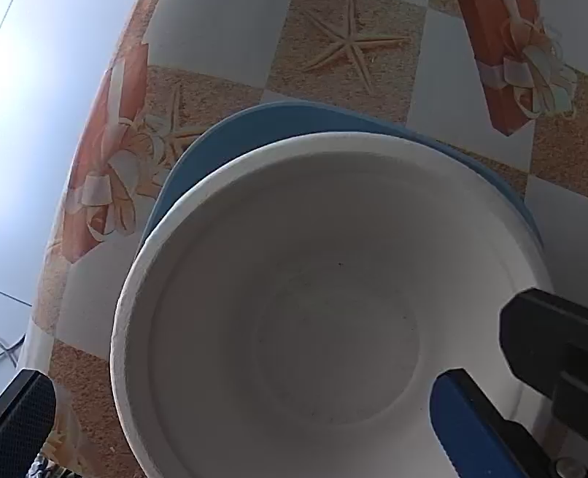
**Question:** Camera distance of the surface at column 208, row 268?
**Answer:** About 133 mm.

**Question:** At which pixel can you see the white bowl, and how far away, in mm?
**Answer:** column 326, row 325, 156 mm

**Question:** distance the surface at column 219, row 163 and the surface at column 40, row 90
**Answer:** About 838 mm.

**Question:** camera to the blue plate near column 224, row 143 distance pls
**Answer:** About 147 mm.

